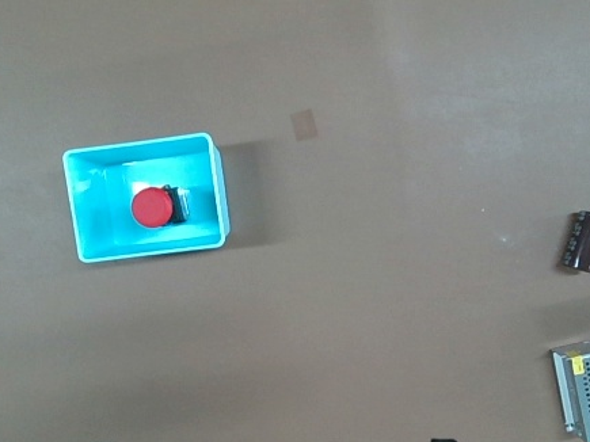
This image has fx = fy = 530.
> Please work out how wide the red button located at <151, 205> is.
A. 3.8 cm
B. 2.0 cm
A
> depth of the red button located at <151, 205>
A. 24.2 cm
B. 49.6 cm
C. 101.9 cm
B
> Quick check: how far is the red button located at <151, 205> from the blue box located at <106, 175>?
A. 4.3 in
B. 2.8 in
A
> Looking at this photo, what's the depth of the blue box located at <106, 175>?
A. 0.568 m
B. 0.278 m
A
